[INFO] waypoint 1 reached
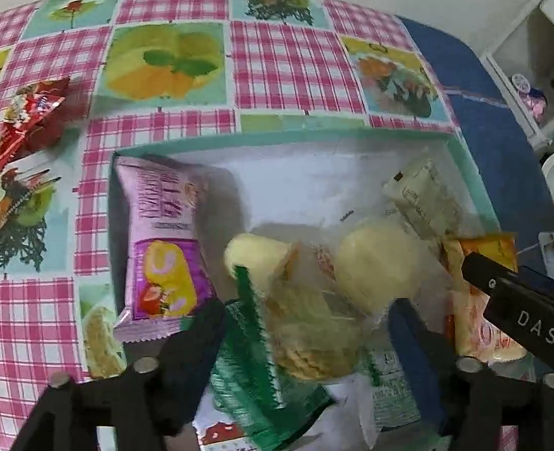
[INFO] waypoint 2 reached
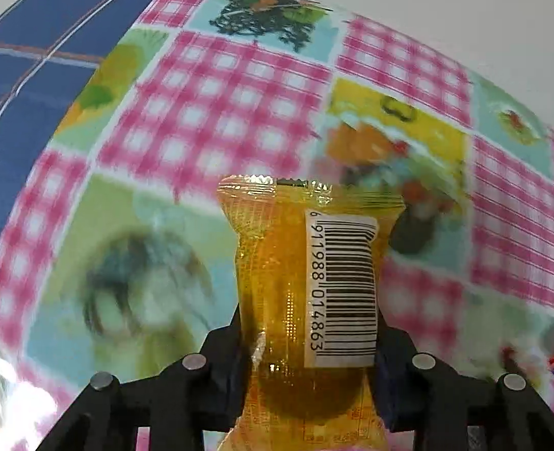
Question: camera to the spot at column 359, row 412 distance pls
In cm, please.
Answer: around 8.5 cm

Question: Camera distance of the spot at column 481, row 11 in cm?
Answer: around 18.4 cm

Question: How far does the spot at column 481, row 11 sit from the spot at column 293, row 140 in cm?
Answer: around 22.0 cm

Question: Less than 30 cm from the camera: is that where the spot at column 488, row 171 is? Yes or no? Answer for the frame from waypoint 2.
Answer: yes

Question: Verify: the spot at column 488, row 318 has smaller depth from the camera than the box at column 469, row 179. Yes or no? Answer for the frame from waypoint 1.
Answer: yes

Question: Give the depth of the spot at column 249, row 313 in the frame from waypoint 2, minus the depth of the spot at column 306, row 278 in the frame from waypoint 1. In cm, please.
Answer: -10.7 cm

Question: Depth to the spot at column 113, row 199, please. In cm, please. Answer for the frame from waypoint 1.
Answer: around 16.3 cm

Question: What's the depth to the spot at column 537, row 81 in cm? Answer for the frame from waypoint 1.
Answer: around 53.5 cm

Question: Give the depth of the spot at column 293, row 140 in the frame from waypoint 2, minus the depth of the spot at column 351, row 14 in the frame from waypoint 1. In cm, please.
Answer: -15.2 cm

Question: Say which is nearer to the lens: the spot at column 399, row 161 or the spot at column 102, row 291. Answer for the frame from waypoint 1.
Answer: the spot at column 102, row 291

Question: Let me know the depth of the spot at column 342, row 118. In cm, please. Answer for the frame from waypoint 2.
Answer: around 18.5 cm

